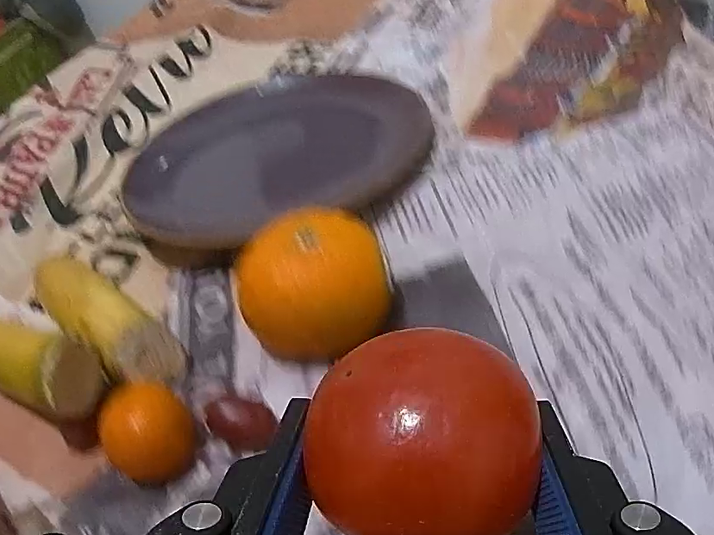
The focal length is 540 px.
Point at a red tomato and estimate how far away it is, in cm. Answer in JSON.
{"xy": [423, 425], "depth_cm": 9.0}
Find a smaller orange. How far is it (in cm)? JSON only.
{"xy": [146, 429], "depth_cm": 16.5}
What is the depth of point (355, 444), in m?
0.09
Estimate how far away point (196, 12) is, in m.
0.50
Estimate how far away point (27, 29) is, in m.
1.16
